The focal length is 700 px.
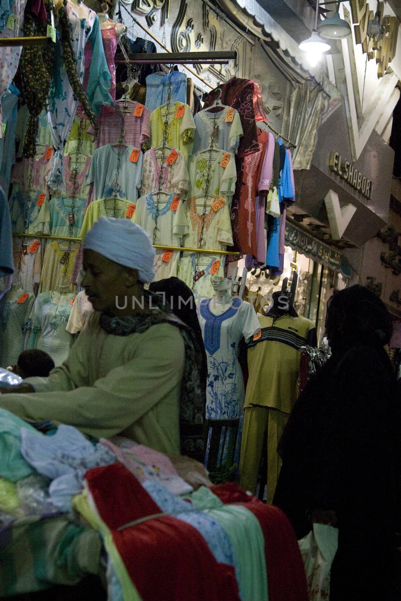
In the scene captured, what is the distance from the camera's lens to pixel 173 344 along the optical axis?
2.41 meters

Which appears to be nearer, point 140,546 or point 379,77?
point 140,546

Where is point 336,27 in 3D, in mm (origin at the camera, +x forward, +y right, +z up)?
(8852, 1733, 3469)

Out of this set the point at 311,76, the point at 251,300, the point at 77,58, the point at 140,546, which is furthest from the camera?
the point at 311,76

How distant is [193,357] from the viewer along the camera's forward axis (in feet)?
8.30

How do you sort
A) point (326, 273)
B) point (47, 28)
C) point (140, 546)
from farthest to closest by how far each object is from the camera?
point (326, 273) → point (47, 28) → point (140, 546)

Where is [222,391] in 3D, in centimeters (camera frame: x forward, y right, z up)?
(564, 18, -74)

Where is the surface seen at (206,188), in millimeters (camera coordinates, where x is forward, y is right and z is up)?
(5766, 47, 931)

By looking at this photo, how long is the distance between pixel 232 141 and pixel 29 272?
1.99 meters

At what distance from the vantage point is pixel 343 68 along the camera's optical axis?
1065 centimetres

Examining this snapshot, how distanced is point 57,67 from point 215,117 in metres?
1.69

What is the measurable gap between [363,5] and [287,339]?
25.0ft

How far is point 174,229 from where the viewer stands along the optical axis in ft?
18.7

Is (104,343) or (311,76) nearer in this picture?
(104,343)

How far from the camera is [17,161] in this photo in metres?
5.87

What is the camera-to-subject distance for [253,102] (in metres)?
5.86

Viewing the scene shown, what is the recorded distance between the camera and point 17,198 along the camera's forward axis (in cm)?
580

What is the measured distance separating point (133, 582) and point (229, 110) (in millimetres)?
4595

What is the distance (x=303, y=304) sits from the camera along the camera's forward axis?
426 inches

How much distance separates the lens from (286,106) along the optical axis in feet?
29.9

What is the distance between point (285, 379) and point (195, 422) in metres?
3.20

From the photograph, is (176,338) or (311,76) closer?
(176,338)

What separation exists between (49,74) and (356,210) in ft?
24.3
